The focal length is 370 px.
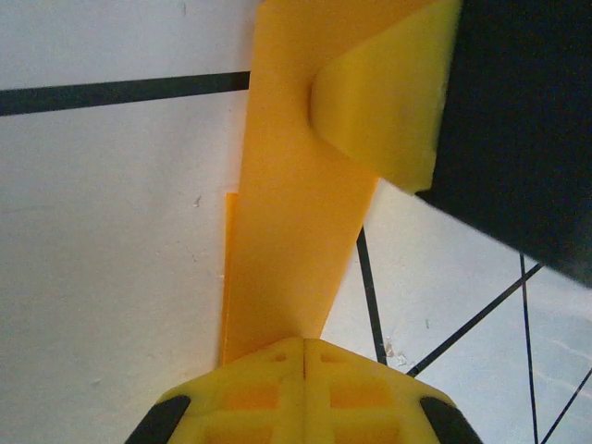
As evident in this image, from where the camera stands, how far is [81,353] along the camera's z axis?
0.07 meters

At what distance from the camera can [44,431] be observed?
6.4 centimetres

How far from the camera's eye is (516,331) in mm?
172

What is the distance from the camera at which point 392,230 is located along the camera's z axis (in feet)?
0.38

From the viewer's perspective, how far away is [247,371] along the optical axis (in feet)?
0.24

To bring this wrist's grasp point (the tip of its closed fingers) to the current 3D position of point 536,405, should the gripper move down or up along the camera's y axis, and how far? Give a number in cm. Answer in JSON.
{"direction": "down", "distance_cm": 6.1}

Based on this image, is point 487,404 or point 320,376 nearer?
point 320,376

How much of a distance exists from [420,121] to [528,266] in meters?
0.15

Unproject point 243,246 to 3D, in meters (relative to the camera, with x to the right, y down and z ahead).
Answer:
(-0.012, 0.005, 0.085)

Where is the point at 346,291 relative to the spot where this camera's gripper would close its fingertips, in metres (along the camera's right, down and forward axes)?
(0.014, -0.015, 0.012)

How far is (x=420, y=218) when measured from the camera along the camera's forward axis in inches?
4.85

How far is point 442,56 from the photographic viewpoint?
6.0 cm

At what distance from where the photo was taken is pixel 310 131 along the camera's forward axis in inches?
3.59

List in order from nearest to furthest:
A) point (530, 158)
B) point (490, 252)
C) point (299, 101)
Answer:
point (530, 158) < point (299, 101) < point (490, 252)

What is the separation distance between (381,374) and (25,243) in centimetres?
6.9

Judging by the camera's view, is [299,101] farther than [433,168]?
Yes

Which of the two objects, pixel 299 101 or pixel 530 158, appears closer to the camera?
pixel 530 158

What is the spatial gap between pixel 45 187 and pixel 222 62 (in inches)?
1.70

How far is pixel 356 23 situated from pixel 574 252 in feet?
0.25

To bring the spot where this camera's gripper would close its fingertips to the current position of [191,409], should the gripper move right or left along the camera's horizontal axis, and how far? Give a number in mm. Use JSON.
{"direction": "left", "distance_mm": 18}

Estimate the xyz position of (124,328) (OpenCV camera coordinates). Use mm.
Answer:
(-33, 20, 71)

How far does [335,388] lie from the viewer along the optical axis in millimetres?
71

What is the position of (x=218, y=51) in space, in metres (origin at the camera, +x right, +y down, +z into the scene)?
(-0.016, -0.037, 0.079)

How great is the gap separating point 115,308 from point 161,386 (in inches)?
0.78

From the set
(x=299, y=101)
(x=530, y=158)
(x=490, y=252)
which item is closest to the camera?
(x=530, y=158)

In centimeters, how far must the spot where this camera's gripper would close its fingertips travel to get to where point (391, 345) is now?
4.0
